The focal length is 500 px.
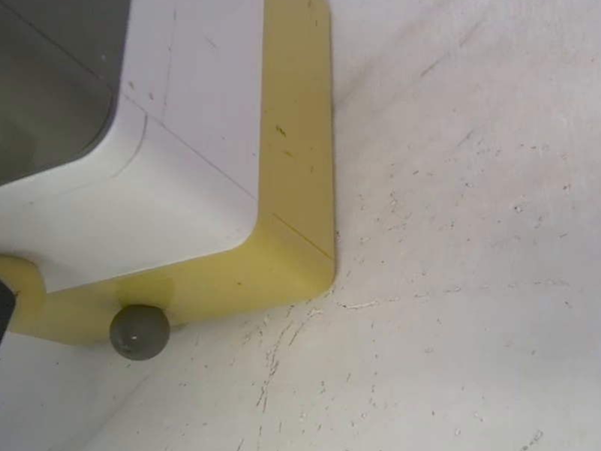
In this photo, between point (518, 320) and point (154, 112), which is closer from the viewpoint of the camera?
point (154, 112)

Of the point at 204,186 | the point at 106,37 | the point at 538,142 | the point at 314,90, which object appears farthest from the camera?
the point at 314,90

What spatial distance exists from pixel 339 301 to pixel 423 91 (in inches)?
4.98

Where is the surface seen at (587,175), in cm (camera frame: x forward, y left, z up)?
(23.2, -14.3, 2.4)

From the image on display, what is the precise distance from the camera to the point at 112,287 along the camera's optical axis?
10.47 inches

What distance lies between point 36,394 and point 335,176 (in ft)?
0.798

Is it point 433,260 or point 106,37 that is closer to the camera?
point 106,37

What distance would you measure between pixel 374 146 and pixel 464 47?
76 millimetres

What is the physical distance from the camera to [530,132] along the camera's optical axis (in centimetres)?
25.6

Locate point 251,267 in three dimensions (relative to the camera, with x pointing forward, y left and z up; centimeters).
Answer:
(24.1, 2.0, -1.9)

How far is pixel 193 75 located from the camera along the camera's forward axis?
0.209 m

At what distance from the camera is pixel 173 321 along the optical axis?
31.2 cm

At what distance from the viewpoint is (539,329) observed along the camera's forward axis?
0.712 feet

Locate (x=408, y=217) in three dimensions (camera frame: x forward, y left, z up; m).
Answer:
(0.276, -0.061, 0.004)

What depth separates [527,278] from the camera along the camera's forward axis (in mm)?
229

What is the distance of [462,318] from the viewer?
23.9cm

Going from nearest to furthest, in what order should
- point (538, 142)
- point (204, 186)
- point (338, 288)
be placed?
point (204, 186)
point (538, 142)
point (338, 288)

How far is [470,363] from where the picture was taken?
0.228m

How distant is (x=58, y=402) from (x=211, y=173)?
0.766 feet

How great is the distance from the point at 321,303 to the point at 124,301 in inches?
3.96

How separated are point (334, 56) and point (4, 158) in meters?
0.223

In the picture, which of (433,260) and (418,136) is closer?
(433,260)

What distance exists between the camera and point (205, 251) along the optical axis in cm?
22.4
